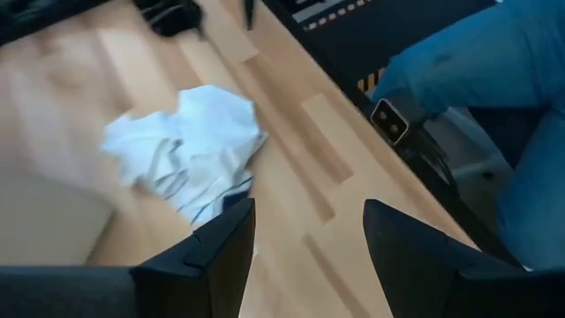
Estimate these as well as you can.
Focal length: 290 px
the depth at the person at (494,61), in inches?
The person at (494,61) sits about 23.8 inches away.
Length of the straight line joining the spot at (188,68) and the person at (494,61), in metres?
That's roughly 0.626 metres.
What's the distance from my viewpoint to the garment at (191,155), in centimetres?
It's 28.8 centimetres away.
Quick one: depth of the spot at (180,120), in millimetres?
About 322 millimetres from the camera.
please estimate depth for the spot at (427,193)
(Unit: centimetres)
The camera is 30.1 centimetres from the spot at (427,193).
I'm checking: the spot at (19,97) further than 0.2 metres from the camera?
yes
